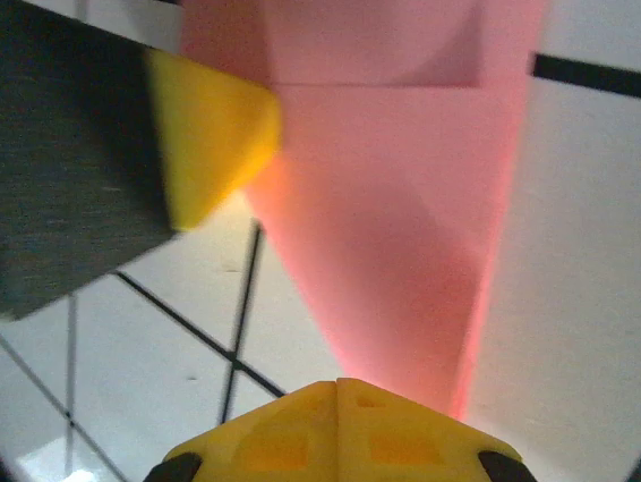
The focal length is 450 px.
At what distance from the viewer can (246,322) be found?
0.447 ft

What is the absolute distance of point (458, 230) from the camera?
9.3 cm

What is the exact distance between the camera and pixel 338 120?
0.344ft

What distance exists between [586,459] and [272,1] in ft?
0.401

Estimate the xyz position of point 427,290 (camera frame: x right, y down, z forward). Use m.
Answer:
(0.024, 0.011, 0.099)

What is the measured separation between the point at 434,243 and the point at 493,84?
34mm

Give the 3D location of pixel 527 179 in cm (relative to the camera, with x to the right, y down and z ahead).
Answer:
(3.9, -1.1, 8.3)

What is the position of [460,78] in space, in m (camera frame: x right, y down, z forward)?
(0.027, -0.032, 0.087)

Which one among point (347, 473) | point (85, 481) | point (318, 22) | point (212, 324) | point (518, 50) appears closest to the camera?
point (347, 473)

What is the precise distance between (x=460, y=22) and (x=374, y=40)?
0.019 m

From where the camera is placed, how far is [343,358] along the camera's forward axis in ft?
0.383

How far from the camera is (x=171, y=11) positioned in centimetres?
13.2

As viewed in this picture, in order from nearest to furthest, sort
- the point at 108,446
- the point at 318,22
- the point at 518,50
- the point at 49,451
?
the point at 518,50
the point at 318,22
the point at 108,446
the point at 49,451

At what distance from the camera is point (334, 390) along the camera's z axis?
0.084 m

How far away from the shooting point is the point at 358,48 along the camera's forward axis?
0.323 feet

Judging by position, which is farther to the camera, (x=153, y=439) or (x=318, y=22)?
(x=153, y=439)

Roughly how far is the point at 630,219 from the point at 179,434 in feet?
0.533

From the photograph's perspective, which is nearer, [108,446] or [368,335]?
[368,335]

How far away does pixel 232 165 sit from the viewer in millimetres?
97

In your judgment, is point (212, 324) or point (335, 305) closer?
point (335, 305)

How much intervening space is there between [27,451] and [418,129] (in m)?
0.312

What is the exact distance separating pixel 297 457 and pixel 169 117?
6.3 cm

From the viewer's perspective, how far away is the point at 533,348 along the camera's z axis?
8.8 centimetres
